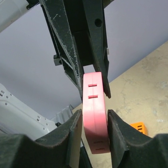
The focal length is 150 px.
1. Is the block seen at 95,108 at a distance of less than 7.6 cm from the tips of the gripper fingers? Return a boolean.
true
